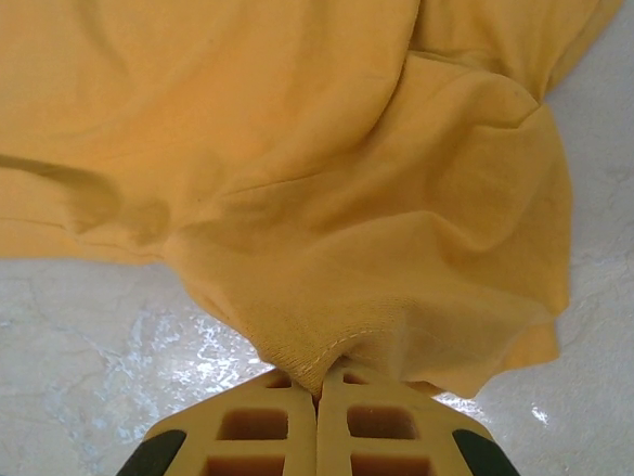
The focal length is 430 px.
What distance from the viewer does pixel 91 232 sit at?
237mm

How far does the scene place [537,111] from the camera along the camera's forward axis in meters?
0.186

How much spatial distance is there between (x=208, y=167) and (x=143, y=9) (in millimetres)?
101

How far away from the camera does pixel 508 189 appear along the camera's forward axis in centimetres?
18.7

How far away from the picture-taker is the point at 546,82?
18.8cm

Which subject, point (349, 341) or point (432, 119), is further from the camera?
point (432, 119)

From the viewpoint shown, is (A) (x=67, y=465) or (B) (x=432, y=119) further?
(A) (x=67, y=465)

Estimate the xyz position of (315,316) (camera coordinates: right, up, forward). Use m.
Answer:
(0.000, -0.017, 0.093)

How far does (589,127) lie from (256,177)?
0.152 meters

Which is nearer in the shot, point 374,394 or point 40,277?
point 374,394

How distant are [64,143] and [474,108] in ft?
0.743

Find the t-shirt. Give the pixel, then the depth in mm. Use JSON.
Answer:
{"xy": [298, 187], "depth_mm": 198}

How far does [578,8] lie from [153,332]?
0.871ft

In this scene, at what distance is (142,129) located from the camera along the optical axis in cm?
23.6

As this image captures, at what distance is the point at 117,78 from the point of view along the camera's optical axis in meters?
0.241

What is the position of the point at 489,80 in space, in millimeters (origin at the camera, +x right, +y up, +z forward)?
(75, 69, 184)

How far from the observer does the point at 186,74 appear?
22.7 centimetres

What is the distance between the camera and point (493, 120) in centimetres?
18.8
